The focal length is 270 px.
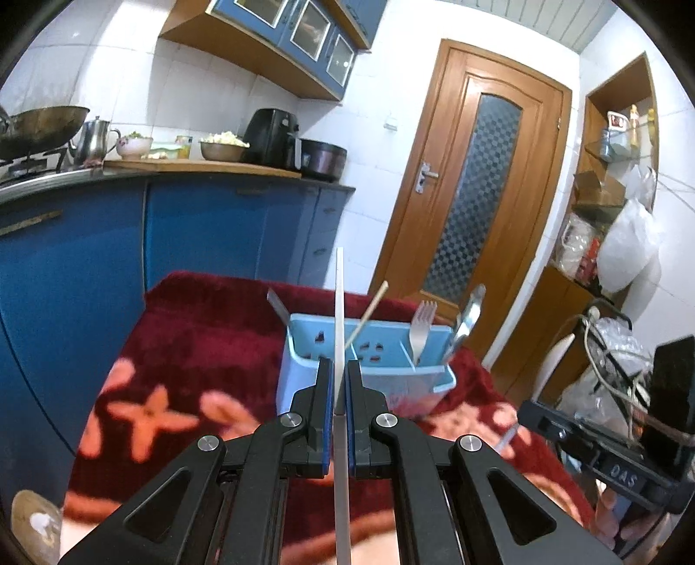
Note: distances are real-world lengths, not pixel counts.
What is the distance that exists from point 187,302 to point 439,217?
1.360 metres

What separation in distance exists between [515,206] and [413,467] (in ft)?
5.188

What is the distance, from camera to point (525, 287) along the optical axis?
1297mm

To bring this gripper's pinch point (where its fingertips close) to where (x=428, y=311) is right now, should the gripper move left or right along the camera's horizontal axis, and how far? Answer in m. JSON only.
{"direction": "right", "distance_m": 0.093}

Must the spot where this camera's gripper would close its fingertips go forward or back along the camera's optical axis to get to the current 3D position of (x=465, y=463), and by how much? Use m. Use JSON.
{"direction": "back", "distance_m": 0.074}

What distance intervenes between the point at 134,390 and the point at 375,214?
58.35 inches

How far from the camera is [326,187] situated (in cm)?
118.9

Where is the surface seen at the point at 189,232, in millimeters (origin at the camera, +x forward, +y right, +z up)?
(586, -385, 164)

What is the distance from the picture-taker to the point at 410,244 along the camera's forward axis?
1491mm

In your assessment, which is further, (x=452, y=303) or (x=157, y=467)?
(x=452, y=303)

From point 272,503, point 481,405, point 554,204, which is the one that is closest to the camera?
point 272,503

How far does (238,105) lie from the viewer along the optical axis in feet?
3.333

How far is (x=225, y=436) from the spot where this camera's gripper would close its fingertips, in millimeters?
166

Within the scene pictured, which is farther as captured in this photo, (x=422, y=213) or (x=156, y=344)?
(x=422, y=213)

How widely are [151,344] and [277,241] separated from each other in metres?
0.793

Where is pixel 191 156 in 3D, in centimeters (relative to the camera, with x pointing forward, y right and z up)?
(91.6, -65.4, 61.4)

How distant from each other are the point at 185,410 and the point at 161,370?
6.0 cm

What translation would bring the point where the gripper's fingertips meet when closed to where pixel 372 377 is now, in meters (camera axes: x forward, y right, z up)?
(0.084, 0.025, -0.031)

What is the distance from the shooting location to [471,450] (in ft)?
0.199

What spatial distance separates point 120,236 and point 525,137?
178.4 cm

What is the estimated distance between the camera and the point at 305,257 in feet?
4.347

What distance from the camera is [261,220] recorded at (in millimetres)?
865

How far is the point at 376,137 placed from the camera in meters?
1.348

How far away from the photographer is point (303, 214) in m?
1.130

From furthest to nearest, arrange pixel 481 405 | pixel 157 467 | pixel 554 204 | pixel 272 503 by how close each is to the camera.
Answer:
1. pixel 554 204
2. pixel 481 405
3. pixel 157 467
4. pixel 272 503

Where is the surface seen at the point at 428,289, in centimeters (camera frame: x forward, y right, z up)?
(154.9, 52.2, 4.7)

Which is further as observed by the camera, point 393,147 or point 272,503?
point 393,147
